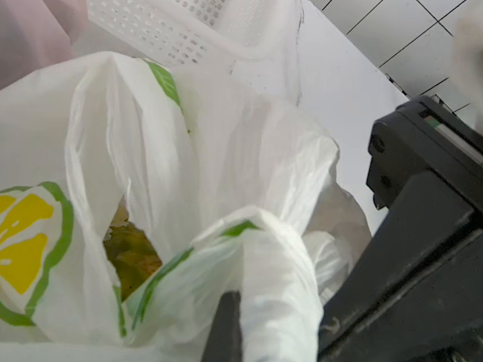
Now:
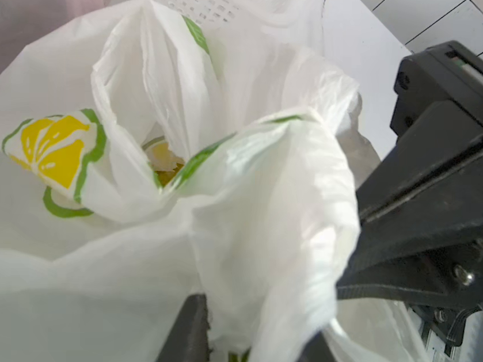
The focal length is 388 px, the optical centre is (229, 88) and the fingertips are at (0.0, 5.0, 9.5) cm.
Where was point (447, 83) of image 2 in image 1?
[424, 151]
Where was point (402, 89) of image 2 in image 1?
[377, 151]
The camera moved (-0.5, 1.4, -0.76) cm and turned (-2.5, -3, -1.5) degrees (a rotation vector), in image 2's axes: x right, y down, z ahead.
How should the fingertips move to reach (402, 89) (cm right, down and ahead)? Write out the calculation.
In image 1: (377, 151)
Lens distortion: small, but non-square pixels can throw off triangulation
Depth by eye ~ 17.0 cm
Right of the camera = (x - centre x) * depth / focal length = (402 - 229) * 17.0 / 388 = 7.6 cm
Down from the camera = (y - centre y) * depth / focal length = (89 - 88) * 17.0 / 388 = 0.0 cm
Offset = (right, down, depth) - fingertips = (7.6, 0.0, 17.0) - (0.0, 5.0, 9.5) = (7.6, -5.0, 7.5) cm
Between the fingers? no
